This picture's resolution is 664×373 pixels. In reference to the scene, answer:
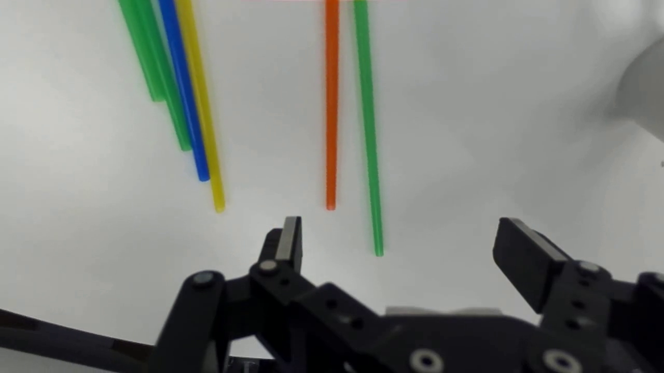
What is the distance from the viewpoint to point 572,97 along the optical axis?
267 mm

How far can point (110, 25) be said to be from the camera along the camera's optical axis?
0.202 m

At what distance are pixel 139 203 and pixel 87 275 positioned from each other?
0.318ft

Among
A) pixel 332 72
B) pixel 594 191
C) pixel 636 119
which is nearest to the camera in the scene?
pixel 332 72

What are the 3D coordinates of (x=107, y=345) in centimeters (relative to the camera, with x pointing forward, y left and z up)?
(36.5, 22.5, -16.4)

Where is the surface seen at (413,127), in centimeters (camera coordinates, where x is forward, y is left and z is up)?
(26.4, -6.5, 4.4)

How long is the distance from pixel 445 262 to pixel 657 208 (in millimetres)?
213

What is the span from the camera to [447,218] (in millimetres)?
322

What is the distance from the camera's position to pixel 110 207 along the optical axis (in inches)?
10.68

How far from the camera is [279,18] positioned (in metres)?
0.212

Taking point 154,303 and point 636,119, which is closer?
point 636,119

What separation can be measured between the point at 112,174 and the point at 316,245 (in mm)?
170

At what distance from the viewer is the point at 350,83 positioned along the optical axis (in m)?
0.239

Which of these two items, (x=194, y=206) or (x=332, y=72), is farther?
(x=194, y=206)

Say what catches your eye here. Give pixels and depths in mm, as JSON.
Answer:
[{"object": "yellow straw", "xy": [203, 103], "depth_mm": 232}, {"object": "blue straw", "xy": [182, 82], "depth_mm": 221}]

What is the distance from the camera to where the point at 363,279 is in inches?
14.01

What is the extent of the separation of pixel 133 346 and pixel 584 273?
0.419 meters

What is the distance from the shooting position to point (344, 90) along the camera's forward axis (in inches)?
9.52
